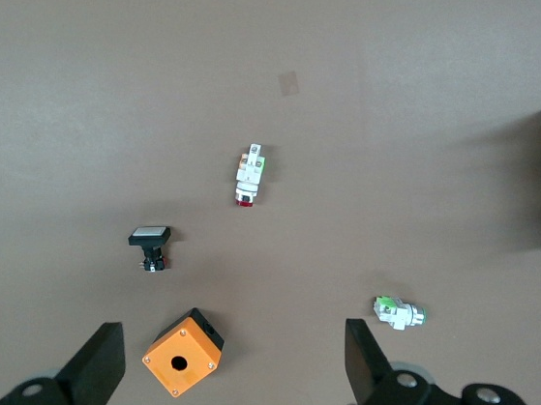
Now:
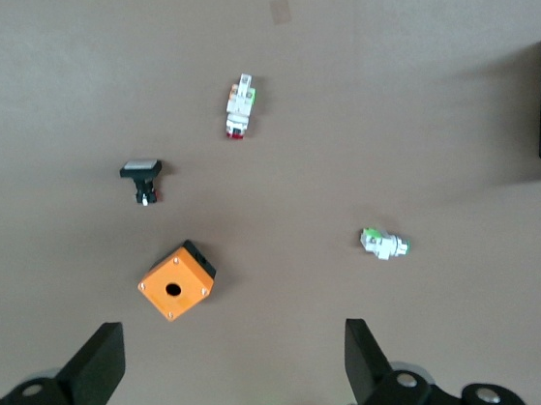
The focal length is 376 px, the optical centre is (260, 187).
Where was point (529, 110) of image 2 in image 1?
[539, 176]
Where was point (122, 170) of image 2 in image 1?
[131, 238]
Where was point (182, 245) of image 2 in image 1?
[189, 314]
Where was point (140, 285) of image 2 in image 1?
[145, 358]
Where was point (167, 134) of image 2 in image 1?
[177, 201]
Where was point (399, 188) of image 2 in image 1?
[411, 255]
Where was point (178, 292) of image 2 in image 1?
[184, 366]
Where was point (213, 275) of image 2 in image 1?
[221, 346]
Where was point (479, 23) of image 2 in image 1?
[482, 93]
